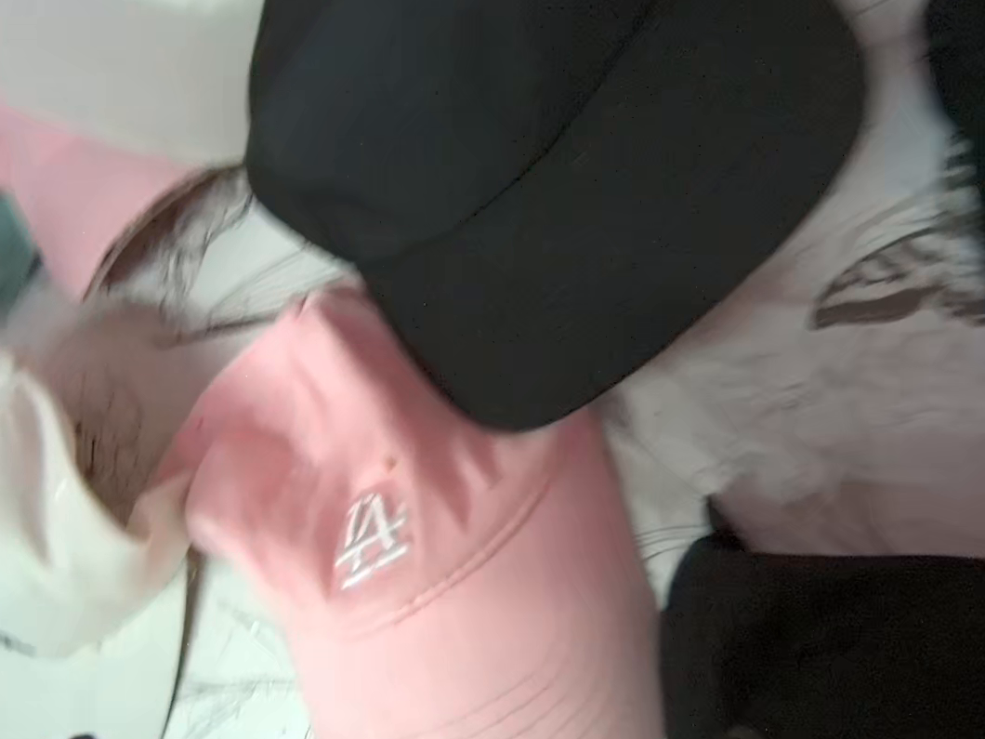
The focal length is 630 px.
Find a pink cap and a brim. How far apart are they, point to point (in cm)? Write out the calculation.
Pink cap: at (433, 544), depth ≈ 20.2 cm
Brim: at (699, 156), depth ≈ 19.5 cm
Difference across the image ≈ 14.0 cm
Depth difference = 20.2 - 19.5 = 0.7 cm
Straight-line distance = √(difference across the image² + depth difference²) = √(14.0² + 0.7²) = 14.0 cm
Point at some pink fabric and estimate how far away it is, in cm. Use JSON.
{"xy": [85, 191], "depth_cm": 34.0}
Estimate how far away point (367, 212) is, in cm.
24.8
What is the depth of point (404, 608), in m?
0.204
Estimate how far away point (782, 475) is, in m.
0.201
